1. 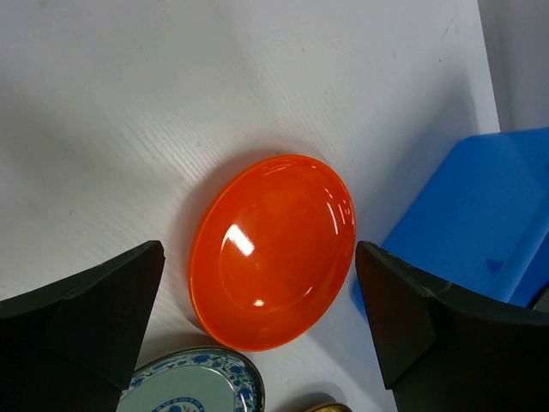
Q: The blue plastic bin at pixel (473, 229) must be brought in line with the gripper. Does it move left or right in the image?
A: left
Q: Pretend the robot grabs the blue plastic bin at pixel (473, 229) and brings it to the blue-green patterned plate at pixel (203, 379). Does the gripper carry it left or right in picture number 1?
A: left
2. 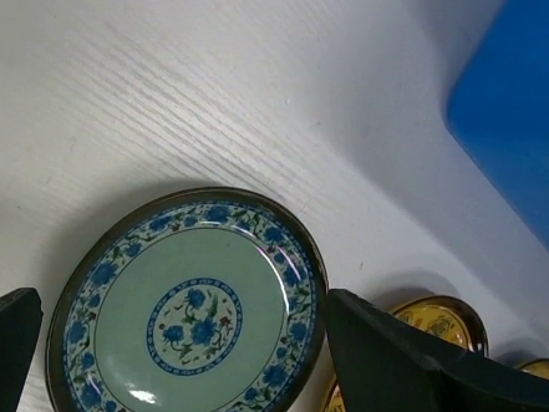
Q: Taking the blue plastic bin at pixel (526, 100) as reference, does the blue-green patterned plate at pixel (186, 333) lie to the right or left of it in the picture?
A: left
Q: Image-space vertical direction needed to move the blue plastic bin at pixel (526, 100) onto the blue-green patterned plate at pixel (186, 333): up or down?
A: down
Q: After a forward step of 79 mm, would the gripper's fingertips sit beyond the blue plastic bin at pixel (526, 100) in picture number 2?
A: no
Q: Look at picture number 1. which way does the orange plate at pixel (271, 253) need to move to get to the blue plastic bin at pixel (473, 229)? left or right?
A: right
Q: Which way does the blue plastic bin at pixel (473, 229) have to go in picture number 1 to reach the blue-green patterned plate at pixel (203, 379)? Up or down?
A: down
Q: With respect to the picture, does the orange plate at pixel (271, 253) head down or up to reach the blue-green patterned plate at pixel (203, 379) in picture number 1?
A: down
